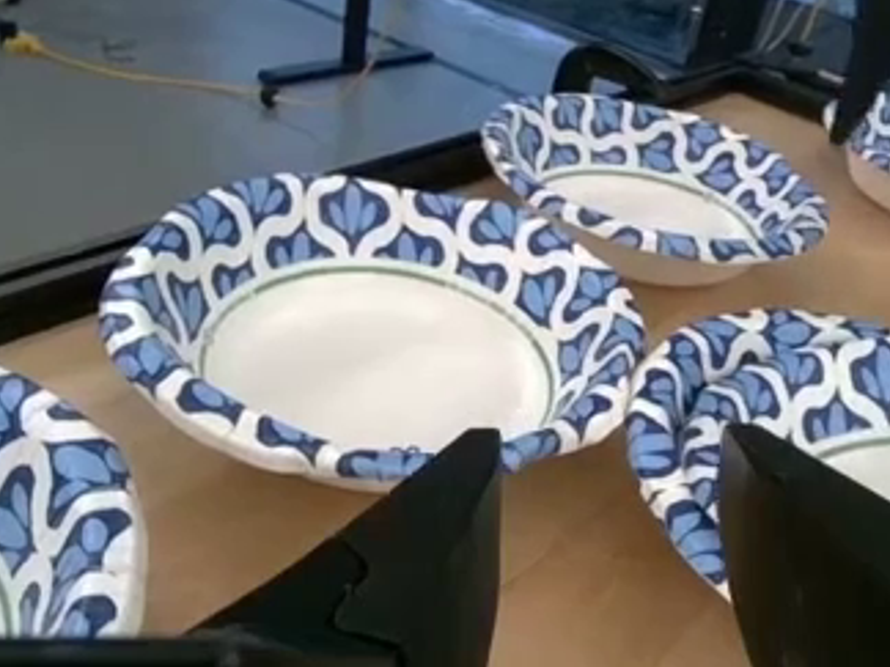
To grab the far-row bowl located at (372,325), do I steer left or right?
I'm going with left.

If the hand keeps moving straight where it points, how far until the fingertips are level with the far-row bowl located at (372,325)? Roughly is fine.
24 cm in the pointing direction.

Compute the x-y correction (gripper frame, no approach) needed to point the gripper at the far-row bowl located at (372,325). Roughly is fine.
It's 7 cm to the left and 7 cm down in the gripper's frame.

